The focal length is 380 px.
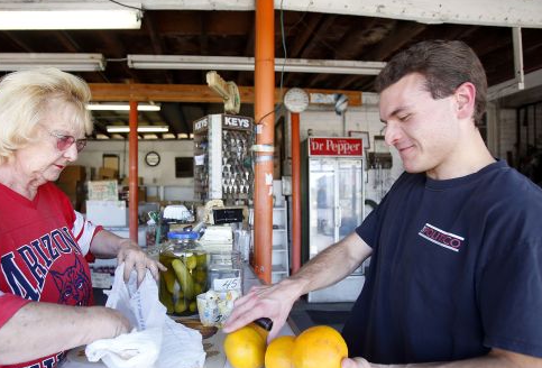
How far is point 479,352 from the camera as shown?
1.03 metres

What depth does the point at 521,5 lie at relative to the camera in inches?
159

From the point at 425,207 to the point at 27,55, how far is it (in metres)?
5.46

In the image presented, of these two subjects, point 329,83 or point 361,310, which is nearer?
point 361,310

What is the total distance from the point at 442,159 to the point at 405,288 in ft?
1.37

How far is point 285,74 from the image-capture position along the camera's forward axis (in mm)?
6719

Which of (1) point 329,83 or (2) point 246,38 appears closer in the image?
(2) point 246,38

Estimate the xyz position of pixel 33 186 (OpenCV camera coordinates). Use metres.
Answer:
(-0.87, 0.01, 1.35)

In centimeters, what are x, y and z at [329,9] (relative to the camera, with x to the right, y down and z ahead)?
(54, -164, 371)

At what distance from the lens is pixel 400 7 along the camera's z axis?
379 centimetres

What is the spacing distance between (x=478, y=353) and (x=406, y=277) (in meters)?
0.28

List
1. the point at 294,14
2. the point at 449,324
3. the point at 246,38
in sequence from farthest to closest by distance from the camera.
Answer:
1. the point at 246,38
2. the point at 294,14
3. the point at 449,324

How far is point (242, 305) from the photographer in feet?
3.89

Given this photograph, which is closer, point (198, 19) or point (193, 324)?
point (193, 324)

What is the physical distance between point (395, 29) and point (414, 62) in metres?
4.25

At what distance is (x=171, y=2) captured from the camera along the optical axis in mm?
3507

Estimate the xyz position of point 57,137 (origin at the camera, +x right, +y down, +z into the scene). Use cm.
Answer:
(-75, -16, 131)

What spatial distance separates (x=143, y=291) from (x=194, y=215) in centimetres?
155

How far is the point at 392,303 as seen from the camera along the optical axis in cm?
131

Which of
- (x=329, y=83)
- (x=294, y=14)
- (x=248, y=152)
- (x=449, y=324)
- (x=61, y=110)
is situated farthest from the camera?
(x=329, y=83)

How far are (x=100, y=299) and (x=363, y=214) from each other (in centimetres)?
452

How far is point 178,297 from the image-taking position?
62.7 inches

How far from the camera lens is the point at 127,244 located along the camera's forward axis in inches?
64.8
